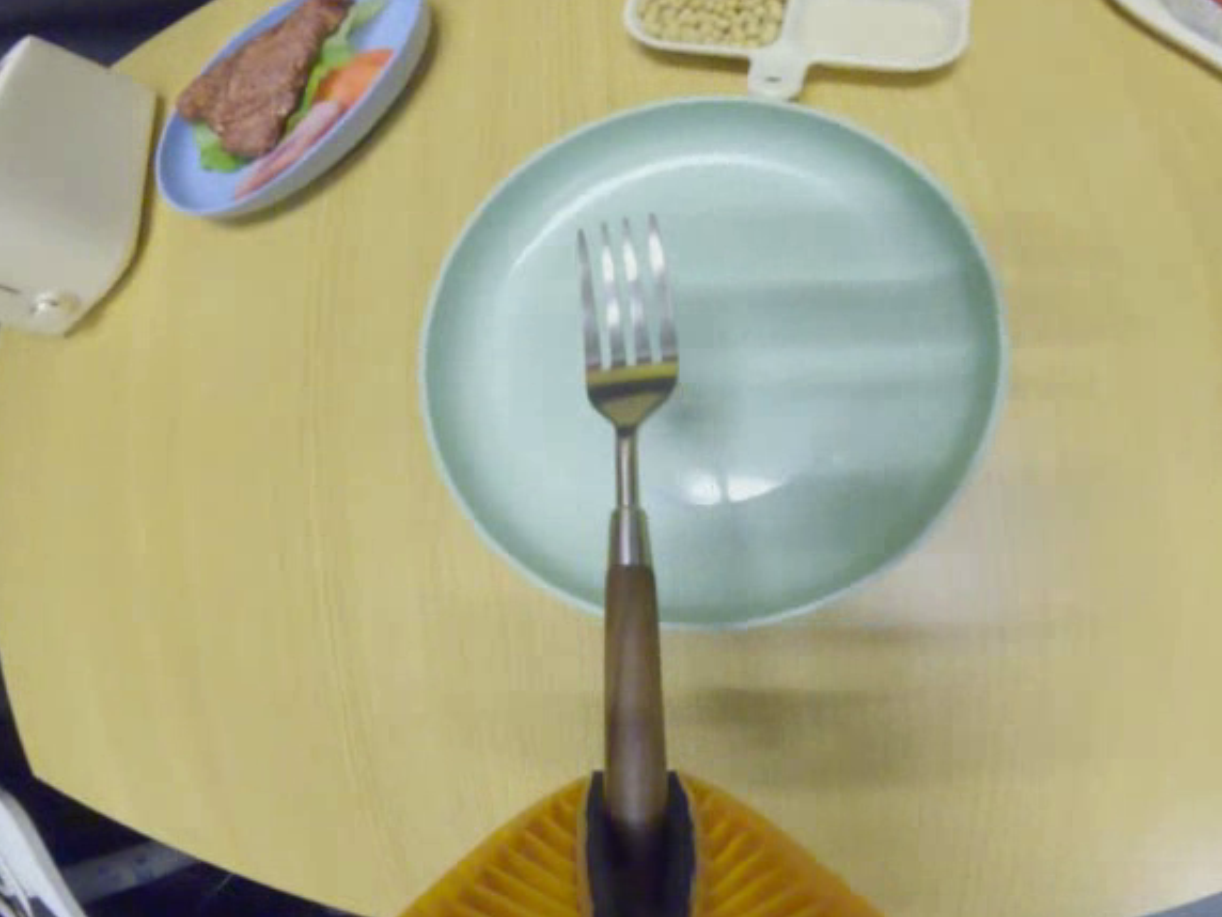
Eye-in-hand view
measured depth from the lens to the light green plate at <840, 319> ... 234 mm
